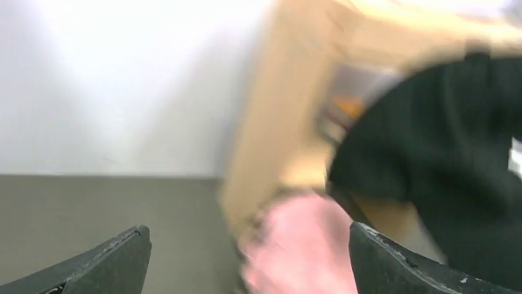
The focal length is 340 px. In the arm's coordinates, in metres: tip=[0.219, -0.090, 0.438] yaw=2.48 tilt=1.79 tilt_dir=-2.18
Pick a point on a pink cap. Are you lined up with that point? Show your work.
Pink cap: pixel (312, 267)
Spot straight below the gripper: below the image
Gap right in the image ≈ 0.125 m
Gap up in the image ≈ 0.162 m
Image right, in the arm's axes = (cos(yaw), sin(yaw)) = (cos(2.48), sin(2.48)) = (-0.789, 0.614)
Image up, in the arm's axes = (-sin(yaw), cos(yaw)) = (-0.614, -0.789)
Move = gap right × image right + gap up × image up = 0.125 × (-0.789, 0.614) + 0.162 × (-0.614, -0.789) = (-0.198, -0.051) m
Target = tip + move = (0.219, -0.090) + (-0.198, -0.051) = (0.021, -0.141) m
Length of the move = √((-0.198)² + (-0.051)²) = 0.204 m
Lined up (within 0.02 m)? 0.204 ≥ 0.02, so no
